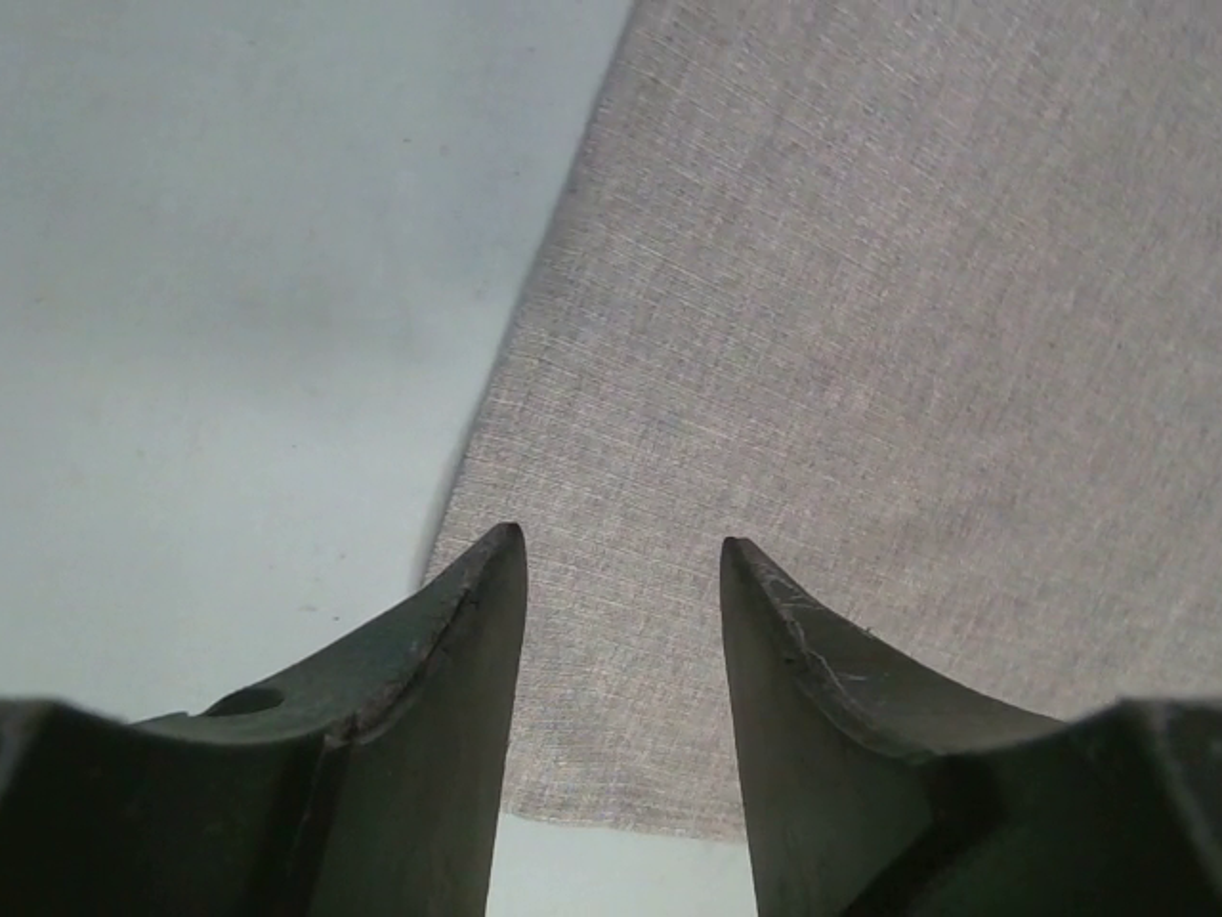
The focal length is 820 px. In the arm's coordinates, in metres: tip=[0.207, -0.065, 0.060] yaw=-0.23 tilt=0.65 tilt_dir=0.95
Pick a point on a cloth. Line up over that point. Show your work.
Cloth: pixel (972, 323)
Where the gripper would land: (555, 472)
Error right in the image ≈ 0.115 m
Error up in the image ≈ 0.032 m
Image right, in the arm's axes = (cos(yaw), sin(yaw)) = (cos(-0.23), sin(-0.23)) = (0.974, -0.228)
Image up, in the arm's axes = (-sin(yaw), cos(yaw)) = (0.228, 0.974)
Move = error right · image right + error up · image up = 0.115 · (0.974, -0.228) + 0.032 · (0.228, 0.974) = (0.119, 0.005) m
New position = tip + move = (0.207, -0.065) + (0.119, 0.005) = (0.326, -0.060) m
Distance to move = √(0.119² + 0.005²) = 0.119 m
Already lined up (within 0.02 m)? 0.119 ≥ 0.02, so no
